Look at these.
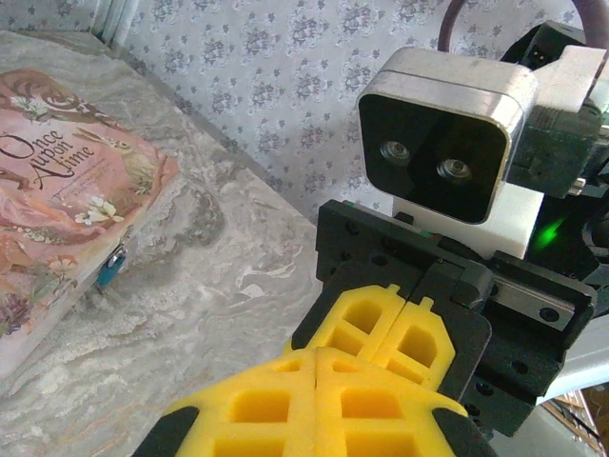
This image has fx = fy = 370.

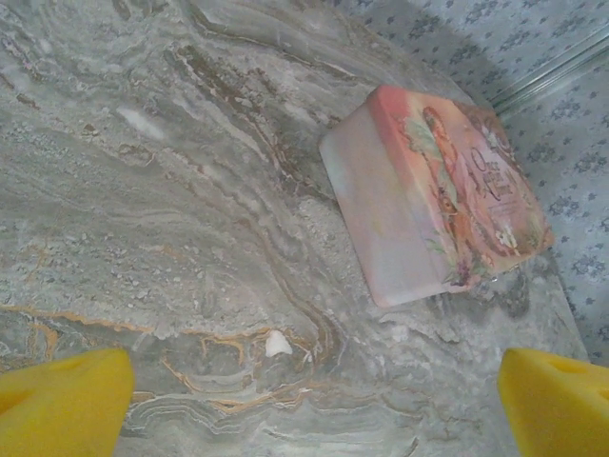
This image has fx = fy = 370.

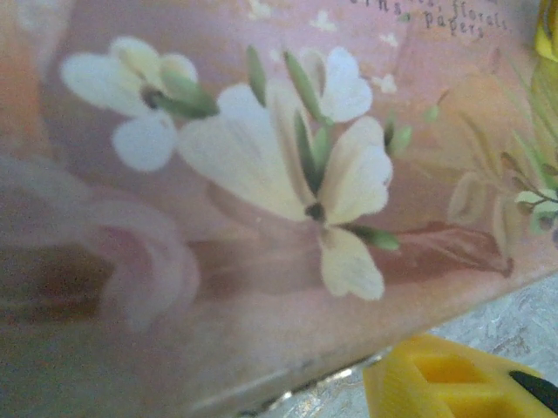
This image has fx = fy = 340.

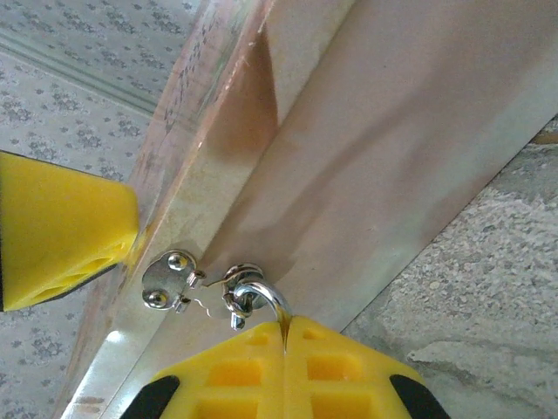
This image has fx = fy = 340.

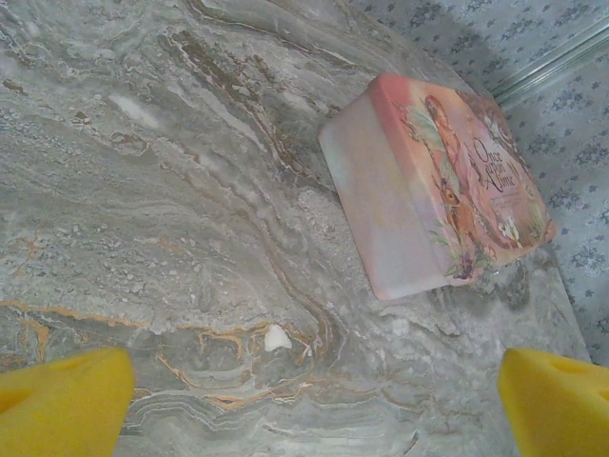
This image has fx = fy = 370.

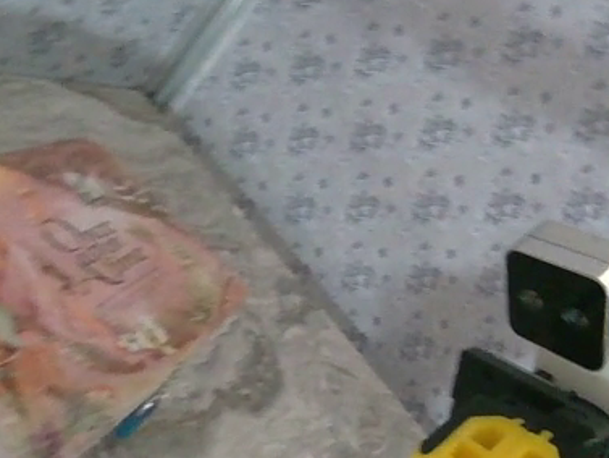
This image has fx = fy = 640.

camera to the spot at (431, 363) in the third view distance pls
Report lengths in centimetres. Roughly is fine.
7 centimetres.
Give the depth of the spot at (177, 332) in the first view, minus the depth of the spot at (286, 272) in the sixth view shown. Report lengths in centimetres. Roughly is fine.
-38 centimetres.
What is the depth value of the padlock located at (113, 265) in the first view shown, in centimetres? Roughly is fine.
34 centimetres.
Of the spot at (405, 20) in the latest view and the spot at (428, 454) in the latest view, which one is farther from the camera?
The spot at (405, 20) in the latest view.
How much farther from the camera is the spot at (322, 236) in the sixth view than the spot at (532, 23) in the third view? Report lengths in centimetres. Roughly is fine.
74 centimetres.
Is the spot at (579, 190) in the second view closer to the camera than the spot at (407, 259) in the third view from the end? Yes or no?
No.
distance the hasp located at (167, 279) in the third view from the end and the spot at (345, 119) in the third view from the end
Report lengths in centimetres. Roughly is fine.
6 centimetres.
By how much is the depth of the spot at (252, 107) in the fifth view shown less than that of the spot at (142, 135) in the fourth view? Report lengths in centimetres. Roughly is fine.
46 centimetres.
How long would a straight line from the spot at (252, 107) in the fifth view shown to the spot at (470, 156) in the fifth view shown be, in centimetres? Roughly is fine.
21 centimetres.
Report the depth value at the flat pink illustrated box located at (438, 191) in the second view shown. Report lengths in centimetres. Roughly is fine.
30 centimetres.
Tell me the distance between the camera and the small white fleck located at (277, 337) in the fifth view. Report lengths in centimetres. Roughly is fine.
26 centimetres.
